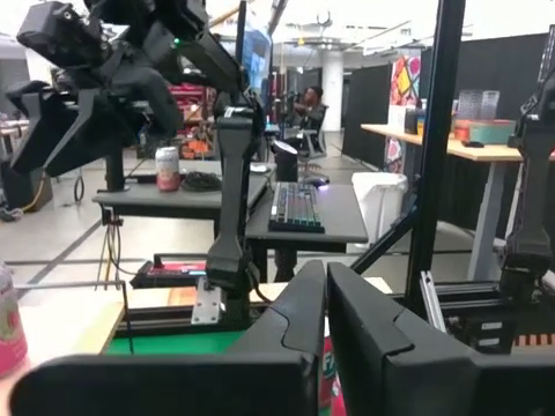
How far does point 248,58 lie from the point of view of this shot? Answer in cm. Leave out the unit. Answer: 95
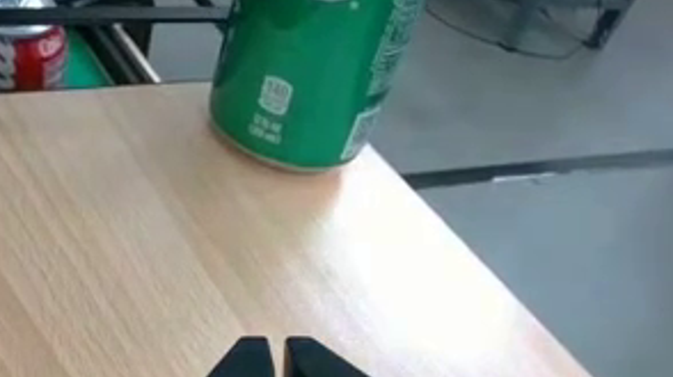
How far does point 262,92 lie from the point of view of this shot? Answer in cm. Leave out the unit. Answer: 28
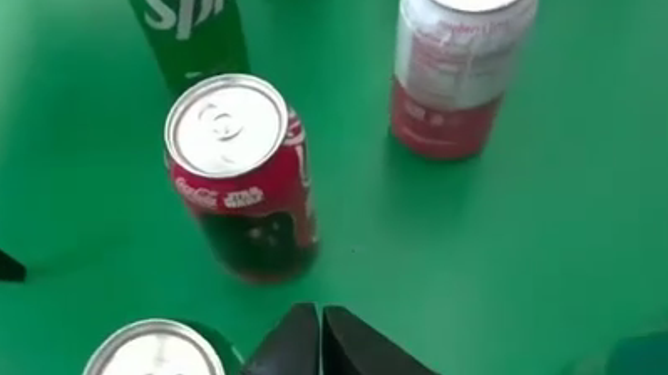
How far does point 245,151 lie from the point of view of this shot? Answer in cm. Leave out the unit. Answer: 23
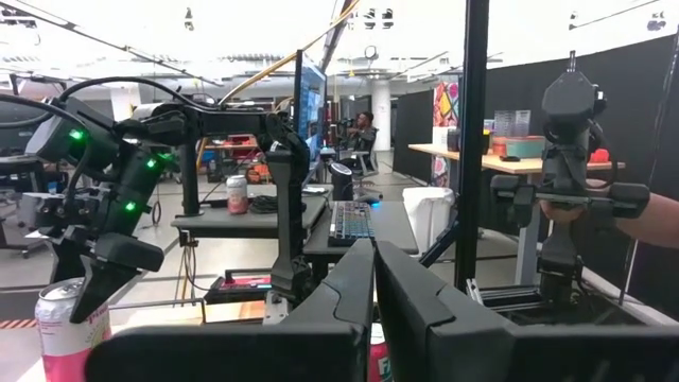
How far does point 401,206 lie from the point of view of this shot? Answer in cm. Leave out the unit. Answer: 151
